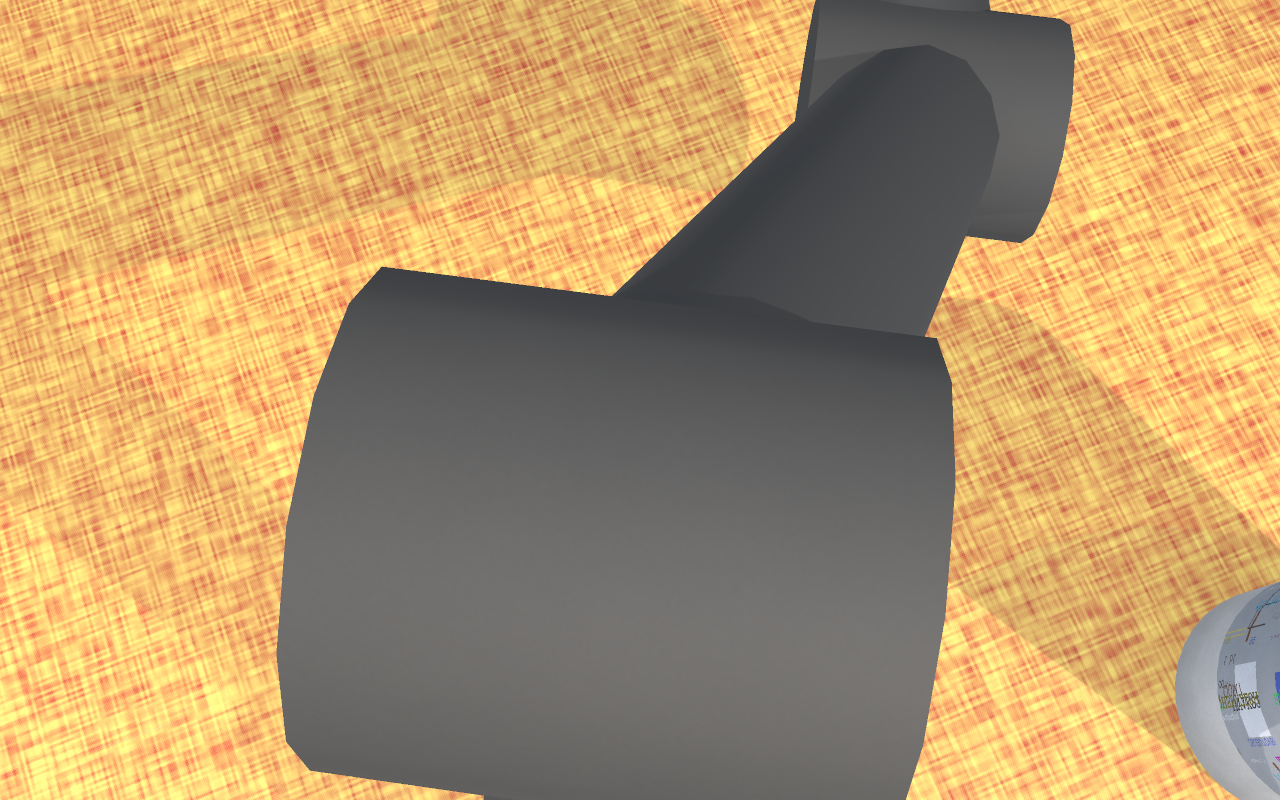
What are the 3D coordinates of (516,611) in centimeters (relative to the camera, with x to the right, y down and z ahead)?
(-1.4, 2.4, 15.0)

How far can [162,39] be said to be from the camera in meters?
0.606

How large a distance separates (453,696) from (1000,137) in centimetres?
28.4

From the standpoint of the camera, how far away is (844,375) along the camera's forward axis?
0.161 metres

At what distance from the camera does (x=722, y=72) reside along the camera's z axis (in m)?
0.602

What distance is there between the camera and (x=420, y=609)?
0.151 m

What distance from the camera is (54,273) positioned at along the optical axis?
22.64 inches

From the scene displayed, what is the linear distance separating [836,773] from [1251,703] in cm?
36.4

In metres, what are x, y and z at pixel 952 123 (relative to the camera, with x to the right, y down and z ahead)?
(0.078, -0.069, 0.333)

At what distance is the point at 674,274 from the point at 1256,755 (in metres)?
0.363

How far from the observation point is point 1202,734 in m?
0.505

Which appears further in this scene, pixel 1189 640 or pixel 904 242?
pixel 1189 640

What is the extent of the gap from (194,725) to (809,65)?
0.342 meters

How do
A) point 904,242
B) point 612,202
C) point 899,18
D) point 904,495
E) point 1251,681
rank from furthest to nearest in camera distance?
point 612,202, point 1251,681, point 899,18, point 904,242, point 904,495

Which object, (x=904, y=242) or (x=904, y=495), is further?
(x=904, y=242)

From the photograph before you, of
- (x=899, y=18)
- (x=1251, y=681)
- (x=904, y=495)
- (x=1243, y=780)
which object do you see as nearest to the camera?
(x=904, y=495)

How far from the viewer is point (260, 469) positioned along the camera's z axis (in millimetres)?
551

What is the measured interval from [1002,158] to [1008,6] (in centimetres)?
25.8

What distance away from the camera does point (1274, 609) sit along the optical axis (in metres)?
0.462

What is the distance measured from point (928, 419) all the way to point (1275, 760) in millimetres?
371

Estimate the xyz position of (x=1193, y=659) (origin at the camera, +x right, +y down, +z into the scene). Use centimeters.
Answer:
(21.3, 10.0, 51.4)

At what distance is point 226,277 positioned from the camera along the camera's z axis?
575mm
